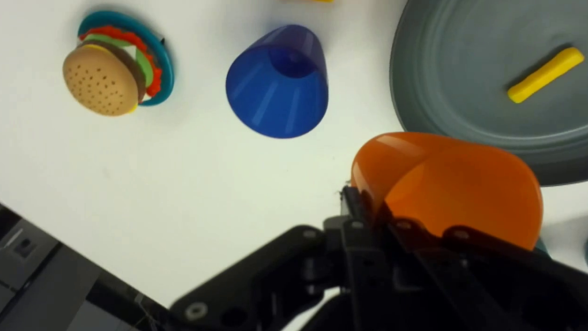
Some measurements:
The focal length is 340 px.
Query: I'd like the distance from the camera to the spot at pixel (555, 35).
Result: 26.5 cm.
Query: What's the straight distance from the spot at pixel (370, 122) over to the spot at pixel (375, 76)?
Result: 5.0 cm.
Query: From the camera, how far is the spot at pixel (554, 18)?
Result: 25.9 cm.
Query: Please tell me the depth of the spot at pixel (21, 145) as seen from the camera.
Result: 47.8 cm.
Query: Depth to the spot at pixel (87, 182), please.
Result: 50.6 cm.
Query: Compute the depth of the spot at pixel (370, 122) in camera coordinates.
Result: 34.9 cm.
